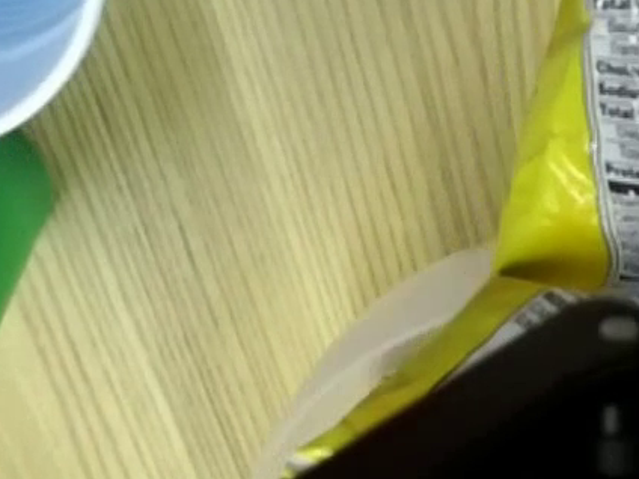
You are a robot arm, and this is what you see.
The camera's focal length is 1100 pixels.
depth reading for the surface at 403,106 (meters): 0.343
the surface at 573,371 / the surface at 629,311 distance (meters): 0.014
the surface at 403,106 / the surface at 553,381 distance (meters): 0.239
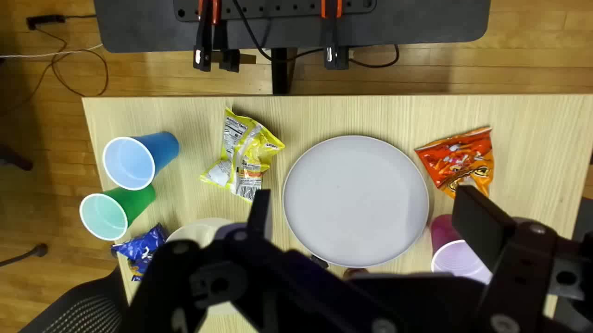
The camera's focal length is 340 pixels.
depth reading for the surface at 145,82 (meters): 1.419
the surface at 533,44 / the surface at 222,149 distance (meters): 1.100
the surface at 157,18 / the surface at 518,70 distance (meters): 1.143
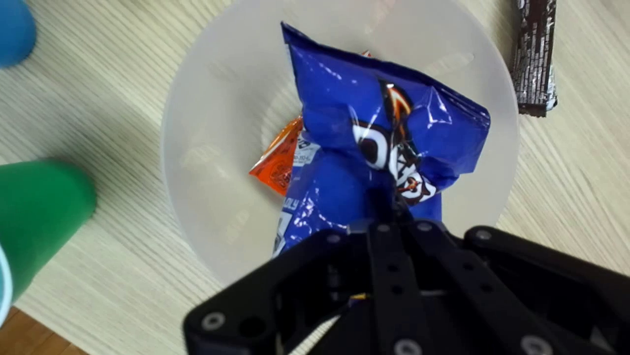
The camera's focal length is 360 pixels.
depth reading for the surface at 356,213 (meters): 0.159
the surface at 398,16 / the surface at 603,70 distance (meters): 0.204
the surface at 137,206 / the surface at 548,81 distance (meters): 0.320
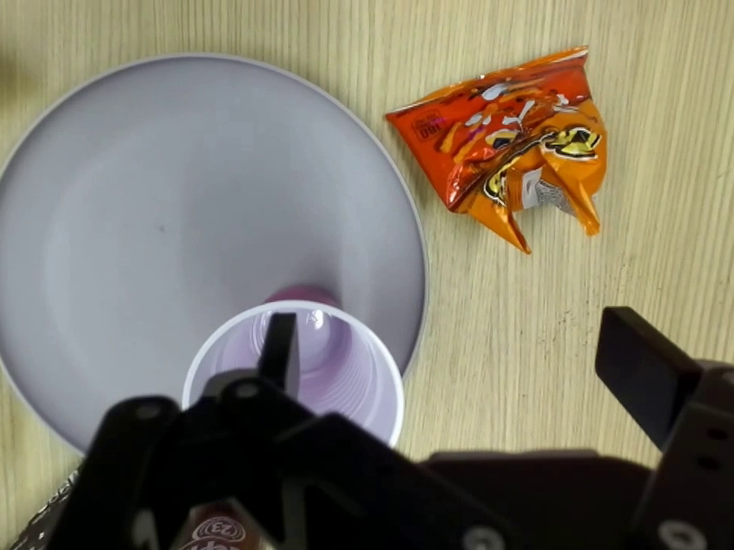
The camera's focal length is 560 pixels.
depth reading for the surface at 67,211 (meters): 0.327
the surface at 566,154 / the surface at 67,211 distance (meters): 0.285
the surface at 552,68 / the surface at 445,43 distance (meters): 0.063
